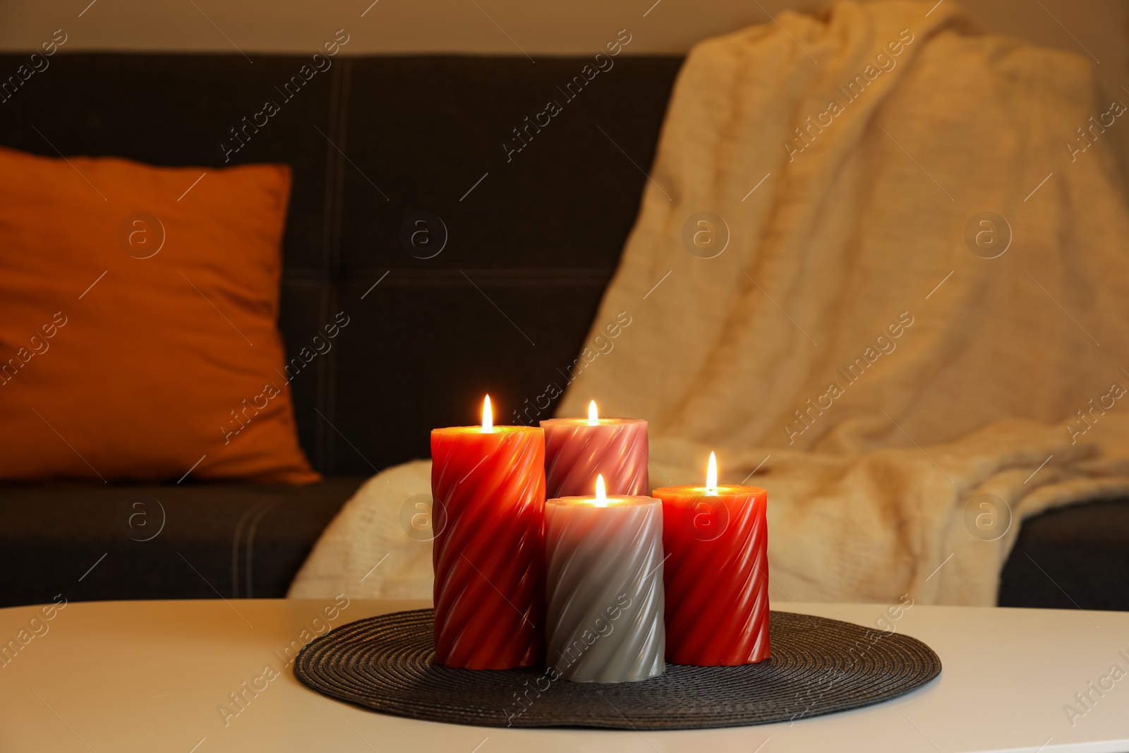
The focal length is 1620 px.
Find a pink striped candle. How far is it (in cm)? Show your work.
Pixel: (595, 455)
Edges: (545, 454), (646, 456)
Size in the image = √((646 - 545)² + (456 - 454)²) = 101 px
Real size ≈ 6.4 cm
Depth = focal length × real size / size in the image = 1620 × 6.4 / 101 = 102.7 cm
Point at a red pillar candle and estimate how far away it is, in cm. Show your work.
Pixel: (488, 544)
Edges: (488, 397), (490, 668)
Size in the image = √((490 - 488)² + (668 - 397)²) = 271 px
Real size ≈ 16.7 cm
Depth = focal length × real size / size in the image = 1620 × 16.7 / 271 = 99.8 cm
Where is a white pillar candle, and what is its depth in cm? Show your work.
Pixel: (604, 588)
Edges: (600, 478), (609, 681)
Size in the image = √((609 - 600)² + (681 - 478)²) = 203 px
Real size ≈ 12.0 cm
Depth = focal length × real size / size in the image = 1620 × 12.0 / 203 = 95.8 cm
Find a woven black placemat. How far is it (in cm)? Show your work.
Pixel: (646, 705)
Edges: (298, 677), (940, 673)
Size in the image = √((940 - 298)² + (677 - 673)²) = 642 px
Real size ≈ 38.3 cm
Depth = focal length × real size / size in the image = 1620 × 38.3 / 642 = 96.6 cm
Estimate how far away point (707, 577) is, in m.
1.01
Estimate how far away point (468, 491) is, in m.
0.99
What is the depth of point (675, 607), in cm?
101.0
